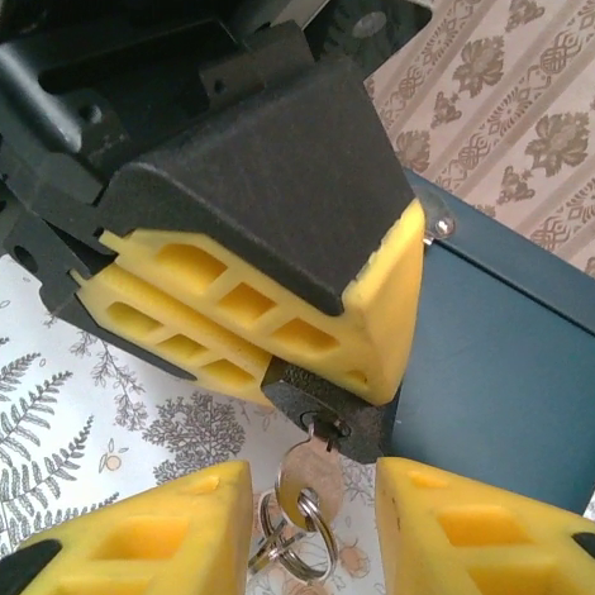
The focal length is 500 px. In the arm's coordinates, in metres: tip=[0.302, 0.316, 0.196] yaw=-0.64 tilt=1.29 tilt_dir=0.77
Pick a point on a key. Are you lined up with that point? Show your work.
Key: at (306, 474)
Where the gripper would land if lowered vertically: (312, 485)
Error right in the image ≈ -0.002 m
Error up in the image ≈ 0.002 m
Image right, in the arm's axes = (cos(yaw), sin(yaw)) = (cos(-0.64), sin(-0.64)) = (0.802, -0.597)
Image up, in the arm's axes = (-sin(yaw), cos(yaw)) = (0.597, 0.802)
Move = error right * image right + error up * image up = -0.002 * (0.802, -0.597) + 0.002 * (0.597, 0.802) = (0.000, 0.003) m
Target = tip + move = (0.302, 0.316) + (0.000, 0.003) = (0.302, 0.319) m
Length of the move = sqrt(0.000^2 + 0.003^2) = 0.003 m
Lined up (within 0.02 m)? 0.003 < 0.02, so yes
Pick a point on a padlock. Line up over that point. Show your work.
Padlock: at (324, 399)
Where the gripper would land if lowered vertically: (312, 485)
Error right in the image ≈ -0.002 m
Error up in the image ≈ 0.013 m
Image right, in the arm's axes = (cos(yaw), sin(yaw)) = (cos(-0.64), sin(-0.64)) = (0.802, -0.597)
Image up, in the arm's axes = (-sin(yaw), cos(yaw)) = (0.597, 0.802)
Move = error right * image right + error up * image up = -0.002 * (0.802, -0.597) + 0.013 * (0.597, 0.802) = (0.006, 0.012) m
Target = tip + move = (0.302, 0.316) + (0.006, 0.012) = (0.308, 0.328) m
Length of the move = sqrt(0.006^2 + 0.012^2) = 0.013 m
Lined up before the move (within 0.02 m)? 0.013 < 0.02, so yes
